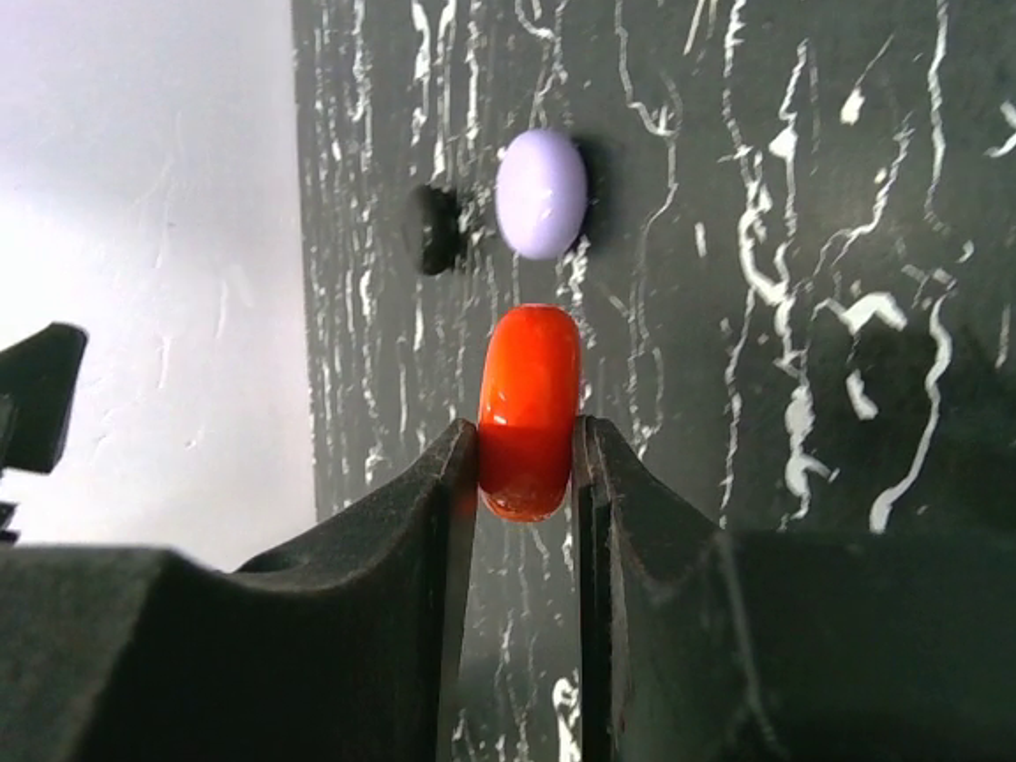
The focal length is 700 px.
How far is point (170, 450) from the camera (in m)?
0.746
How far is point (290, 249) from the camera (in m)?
0.770
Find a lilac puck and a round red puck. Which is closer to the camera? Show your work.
Lilac puck: pixel (540, 193), depth ≈ 25.1 cm
Round red puck: pixel (531, 399), depth ≈ 13.7 cm
Depths: 13.7 < 25.1
Answer: round red puck
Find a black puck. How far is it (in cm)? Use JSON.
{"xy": [438, 226], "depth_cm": 36.1}
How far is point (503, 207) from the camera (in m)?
0.275
